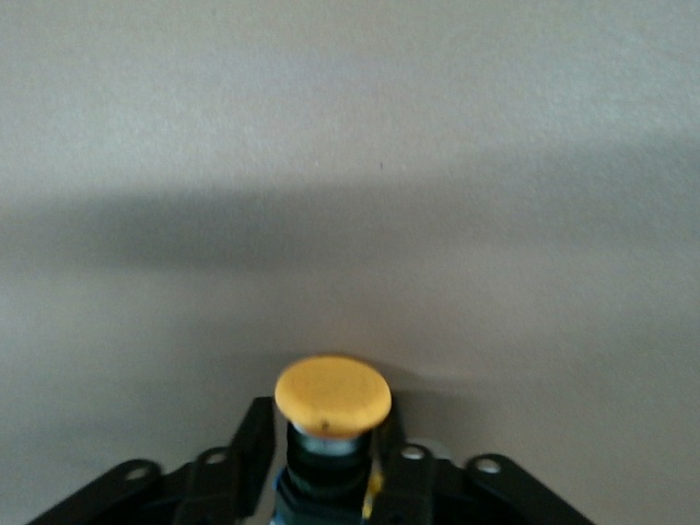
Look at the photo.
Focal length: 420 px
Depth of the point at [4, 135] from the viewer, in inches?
6.3 inches.
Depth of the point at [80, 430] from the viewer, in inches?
7.5 inches.
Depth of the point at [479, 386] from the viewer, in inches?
6.0 inches.
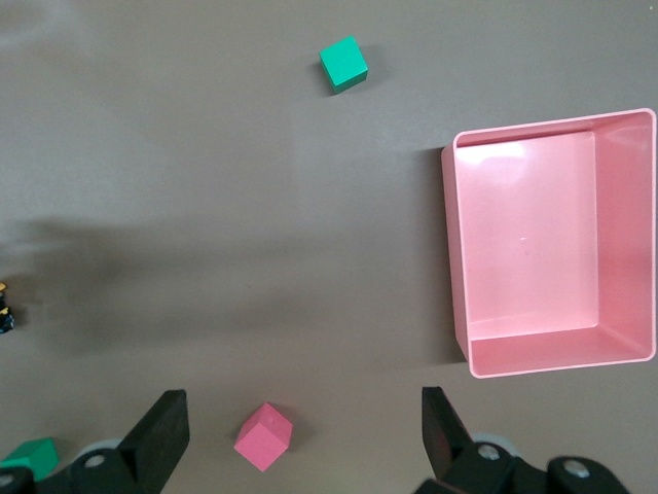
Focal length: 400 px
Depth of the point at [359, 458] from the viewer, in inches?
26.3 inches.
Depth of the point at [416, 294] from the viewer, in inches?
24.4 inches.
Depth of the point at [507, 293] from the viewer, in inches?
24.2 inches.
